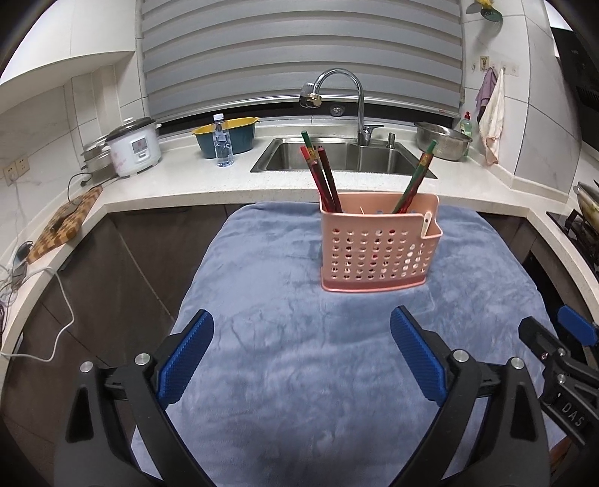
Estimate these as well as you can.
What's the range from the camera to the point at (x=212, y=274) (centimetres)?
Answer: 41.0 cm
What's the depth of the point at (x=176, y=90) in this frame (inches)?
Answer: 34.6 in
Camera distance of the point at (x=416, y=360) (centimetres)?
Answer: 8.2 cm
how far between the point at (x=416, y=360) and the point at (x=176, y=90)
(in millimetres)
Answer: 1358 mm
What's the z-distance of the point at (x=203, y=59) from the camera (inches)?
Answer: 30.9 in
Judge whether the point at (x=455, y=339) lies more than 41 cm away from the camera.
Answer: nope
